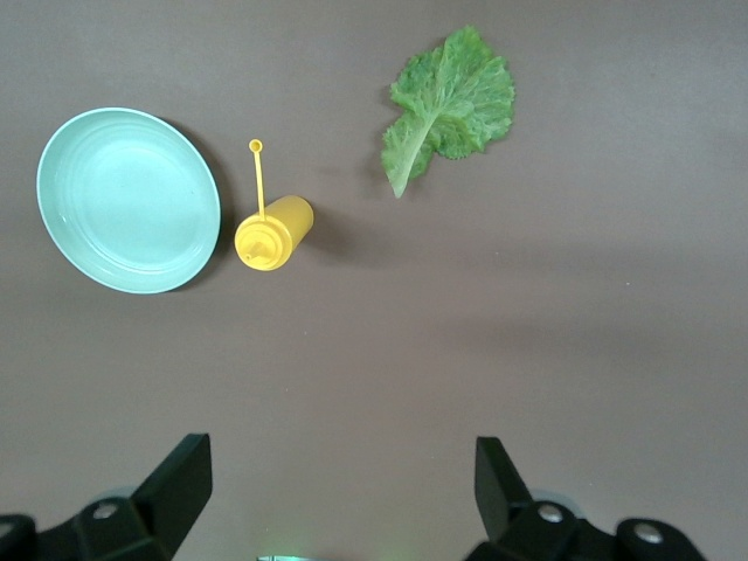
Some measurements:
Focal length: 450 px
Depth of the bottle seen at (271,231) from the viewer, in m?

0.362

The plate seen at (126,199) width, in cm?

20.1

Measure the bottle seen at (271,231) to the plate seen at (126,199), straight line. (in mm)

245

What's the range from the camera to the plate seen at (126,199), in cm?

50.1

